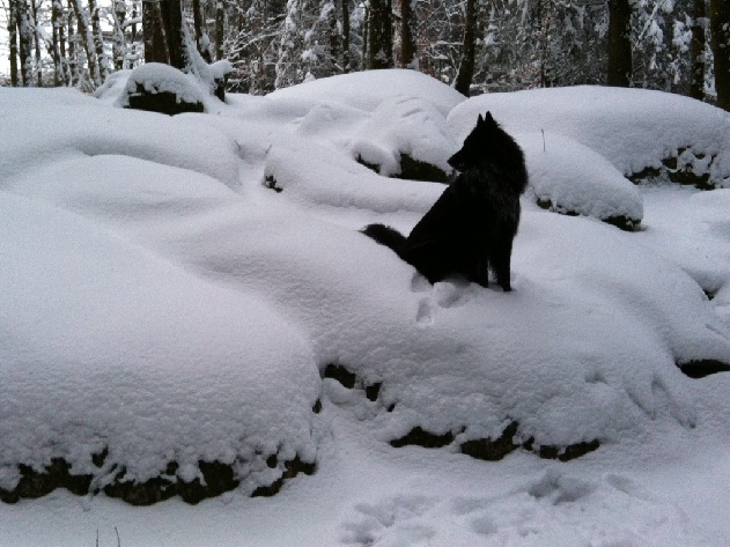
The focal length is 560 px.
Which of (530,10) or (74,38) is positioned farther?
(74,38)

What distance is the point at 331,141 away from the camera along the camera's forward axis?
25.5ft

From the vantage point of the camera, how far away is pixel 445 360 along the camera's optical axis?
10.5 feet

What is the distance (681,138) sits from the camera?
7699mm

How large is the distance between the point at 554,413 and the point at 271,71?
23906mm

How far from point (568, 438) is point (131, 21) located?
48.5 feet

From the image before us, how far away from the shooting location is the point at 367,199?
17.9 feet

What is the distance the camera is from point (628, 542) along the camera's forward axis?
2.57 meters

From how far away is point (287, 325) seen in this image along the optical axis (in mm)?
3188

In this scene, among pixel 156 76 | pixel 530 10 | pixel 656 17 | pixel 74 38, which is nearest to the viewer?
pixel 156 76

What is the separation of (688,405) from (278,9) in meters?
23.6

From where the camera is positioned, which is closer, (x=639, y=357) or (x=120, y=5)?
(x=639, y=357)

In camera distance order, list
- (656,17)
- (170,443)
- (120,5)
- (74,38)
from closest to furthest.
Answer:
(170,443)
(656,17)
(120,5)
(74,38)

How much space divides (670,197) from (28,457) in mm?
7827

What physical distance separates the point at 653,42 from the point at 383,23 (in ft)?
27.7

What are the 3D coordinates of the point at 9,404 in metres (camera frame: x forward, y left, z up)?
(2.35, 1.49, -0.55)

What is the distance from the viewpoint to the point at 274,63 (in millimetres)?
22612

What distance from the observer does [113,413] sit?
2455 mm

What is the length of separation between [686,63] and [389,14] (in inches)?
445

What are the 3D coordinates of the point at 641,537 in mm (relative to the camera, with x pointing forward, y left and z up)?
(2619, -1253, -1193)

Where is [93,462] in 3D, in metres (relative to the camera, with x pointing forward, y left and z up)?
(2.42, 1.17, -0.81)

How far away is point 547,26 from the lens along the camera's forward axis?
12.6 meters

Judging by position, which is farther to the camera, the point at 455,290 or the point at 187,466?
the point at 455,290
